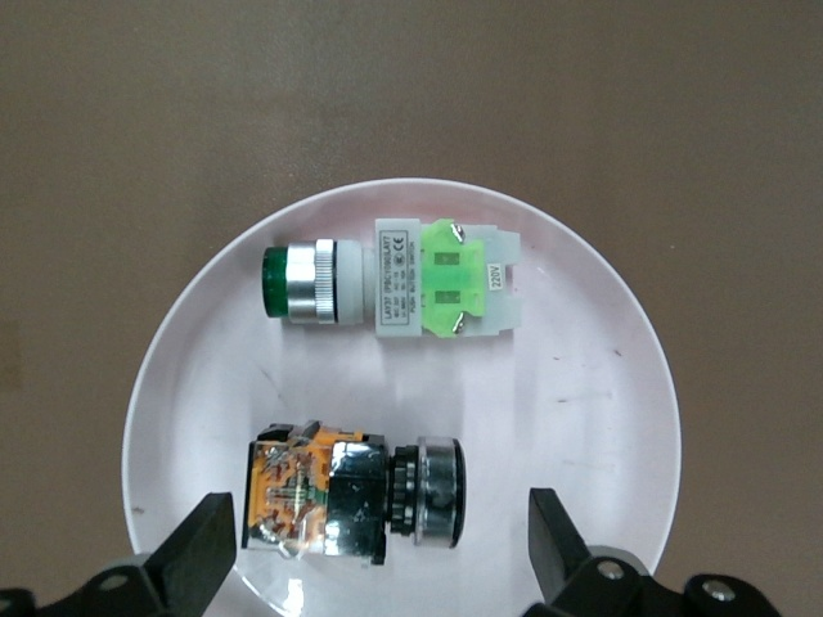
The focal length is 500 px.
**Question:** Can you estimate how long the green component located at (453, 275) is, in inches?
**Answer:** Maybe 1.4 in.

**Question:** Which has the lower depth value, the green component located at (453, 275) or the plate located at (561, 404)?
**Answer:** Pretty sure it's the green component.

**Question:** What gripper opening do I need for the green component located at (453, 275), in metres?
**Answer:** Something like 0.020 m.

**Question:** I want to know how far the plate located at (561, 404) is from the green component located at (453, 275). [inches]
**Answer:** Around 2.8 in, point to point.

